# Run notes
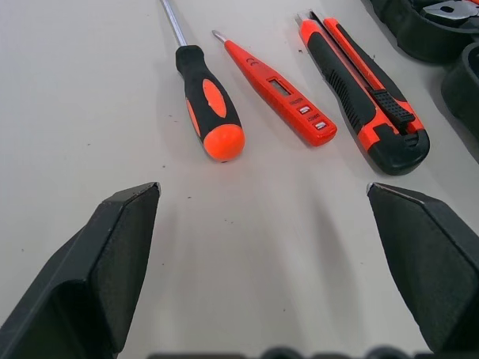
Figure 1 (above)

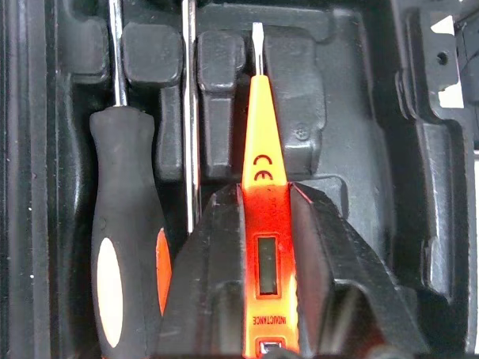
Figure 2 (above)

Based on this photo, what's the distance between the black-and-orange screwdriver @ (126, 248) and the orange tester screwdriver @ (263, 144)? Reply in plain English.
As the crow flies, the black-and-orange screwdriver @ (126, 248) to the orange tester screwdriver @ (263, 144) is 2.0 inches.
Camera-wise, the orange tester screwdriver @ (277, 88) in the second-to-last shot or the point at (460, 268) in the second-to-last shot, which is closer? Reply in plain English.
Between the orange tester screwdriver @ (277, 88) in the second-to-last shot and the point at (460, 268) in the second-to-last shot, the one that comes first in depth is the point at (460, 268) in the second-to-last shot.
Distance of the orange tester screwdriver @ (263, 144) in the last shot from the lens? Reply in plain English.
The depth of the orange tester screwdriver @ (263, 144) in the last shot is 3.8 inches.
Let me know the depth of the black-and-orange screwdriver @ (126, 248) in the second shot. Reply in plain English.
Looking through the camera, the black-and-orange screwdriver @ (126, 248) in the second shot is about 3.5 inches away.
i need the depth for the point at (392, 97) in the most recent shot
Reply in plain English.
Measured from the camera, the point at (392, 97) in the most recent shot is 4.6 inches away.
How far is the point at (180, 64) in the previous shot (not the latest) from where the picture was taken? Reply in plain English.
Measured from the camera, the point at (180, 64) in the previous shot (not the latest) is 7.5 inches away.
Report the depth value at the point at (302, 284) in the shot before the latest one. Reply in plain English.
The scene depth at the point at (302, 284) in the shot before the latest one is 5.5 inches.
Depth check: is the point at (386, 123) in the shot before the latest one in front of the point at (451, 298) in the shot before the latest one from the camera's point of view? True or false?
false
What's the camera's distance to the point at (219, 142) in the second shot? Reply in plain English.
The point at (219, 142) in the second shot lies at roughly 4.0 inches from the camera.
